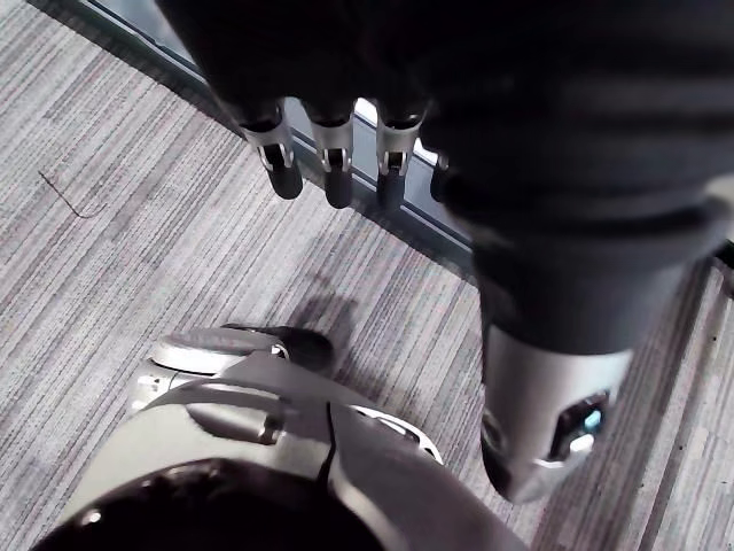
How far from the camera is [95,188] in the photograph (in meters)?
0.538

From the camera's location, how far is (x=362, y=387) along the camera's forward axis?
0.570 metres

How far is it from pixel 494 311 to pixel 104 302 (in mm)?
620

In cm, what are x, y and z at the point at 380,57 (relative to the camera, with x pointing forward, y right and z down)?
(6.6, 0.1, -4.4)

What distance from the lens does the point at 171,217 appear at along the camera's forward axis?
21.76 inches

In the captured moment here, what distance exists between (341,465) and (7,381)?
628 mm

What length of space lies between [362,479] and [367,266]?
49.1cm

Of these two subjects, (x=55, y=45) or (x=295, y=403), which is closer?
(x=295, y=403)

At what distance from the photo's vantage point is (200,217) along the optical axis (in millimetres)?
561

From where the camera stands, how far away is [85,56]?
560 mm

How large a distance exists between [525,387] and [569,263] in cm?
3.5

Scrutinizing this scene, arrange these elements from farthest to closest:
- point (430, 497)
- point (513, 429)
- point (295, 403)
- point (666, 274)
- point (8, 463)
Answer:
point (8, 463), point (295, 403), point (430, 497), point (513, 429), point (666, 274)

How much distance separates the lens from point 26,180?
520mm

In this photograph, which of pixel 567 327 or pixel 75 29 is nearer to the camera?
pixel 567 327

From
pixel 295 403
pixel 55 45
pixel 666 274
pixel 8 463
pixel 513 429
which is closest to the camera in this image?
pixel 666 274

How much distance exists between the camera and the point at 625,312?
0.214ft

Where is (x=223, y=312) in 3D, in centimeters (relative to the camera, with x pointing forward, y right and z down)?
(54.8, -24.4, 4.1)

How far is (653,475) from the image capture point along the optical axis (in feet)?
2.084

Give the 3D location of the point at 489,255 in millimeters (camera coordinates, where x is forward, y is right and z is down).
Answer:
(69, 22, -6)

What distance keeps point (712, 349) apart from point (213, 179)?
1001mm

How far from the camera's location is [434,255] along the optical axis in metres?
0.621

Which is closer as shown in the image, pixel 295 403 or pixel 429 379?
pixel 295 403

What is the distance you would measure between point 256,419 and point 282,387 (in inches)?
2.51
